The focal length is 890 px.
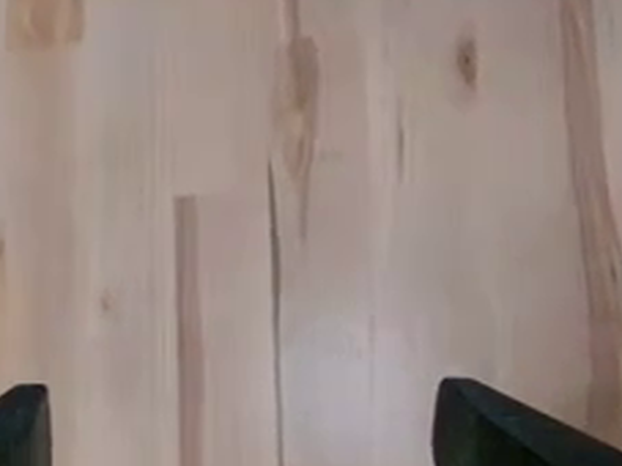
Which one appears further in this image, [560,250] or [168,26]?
[168,26]

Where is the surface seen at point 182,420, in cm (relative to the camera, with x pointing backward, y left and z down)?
(-37.9, 5.6, 8.1)

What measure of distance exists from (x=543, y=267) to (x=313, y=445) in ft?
0.37

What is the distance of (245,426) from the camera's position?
1.222ft

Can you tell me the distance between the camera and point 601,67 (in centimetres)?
36.4

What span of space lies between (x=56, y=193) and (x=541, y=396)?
0.23 meters

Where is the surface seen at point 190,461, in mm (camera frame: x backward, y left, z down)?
(-375, 52, 98)

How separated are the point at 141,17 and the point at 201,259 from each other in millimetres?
119

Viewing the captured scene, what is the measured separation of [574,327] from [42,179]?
24.1cm

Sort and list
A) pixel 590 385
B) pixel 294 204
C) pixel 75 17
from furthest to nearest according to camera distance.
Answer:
pixel 75 17
pixel 294 204
pixel 590 385

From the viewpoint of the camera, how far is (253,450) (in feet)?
1.21

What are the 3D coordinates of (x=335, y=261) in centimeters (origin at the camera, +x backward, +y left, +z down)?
(-37.5, -0.9, 1.2)

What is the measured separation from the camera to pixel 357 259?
0.37 meters

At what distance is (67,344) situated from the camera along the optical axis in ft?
1.30

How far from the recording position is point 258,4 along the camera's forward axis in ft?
1.32

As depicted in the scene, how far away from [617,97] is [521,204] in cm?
5.3

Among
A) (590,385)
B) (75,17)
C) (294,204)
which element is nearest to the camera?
(590,385)

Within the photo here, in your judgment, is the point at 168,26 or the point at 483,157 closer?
the point at 483,157

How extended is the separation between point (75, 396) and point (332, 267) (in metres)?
0.13

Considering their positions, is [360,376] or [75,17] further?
[75,17]

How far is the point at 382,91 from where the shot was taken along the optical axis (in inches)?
15.05

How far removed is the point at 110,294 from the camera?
0.40 meters

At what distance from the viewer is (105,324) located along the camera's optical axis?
1.295 feet
